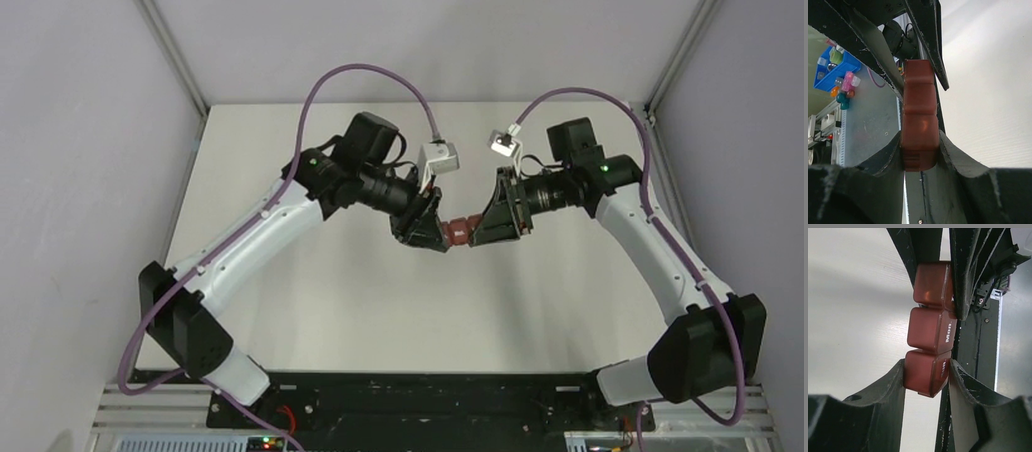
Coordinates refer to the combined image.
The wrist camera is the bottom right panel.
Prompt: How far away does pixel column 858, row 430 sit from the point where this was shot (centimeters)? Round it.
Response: About 6 centimeters from the camera.

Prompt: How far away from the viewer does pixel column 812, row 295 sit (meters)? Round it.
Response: 0.36 meters.

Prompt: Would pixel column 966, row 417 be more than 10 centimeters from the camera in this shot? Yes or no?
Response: No

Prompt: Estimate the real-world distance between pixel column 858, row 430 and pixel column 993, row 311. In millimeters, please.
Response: 501 millimeters

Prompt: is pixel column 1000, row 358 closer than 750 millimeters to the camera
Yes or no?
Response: Yes

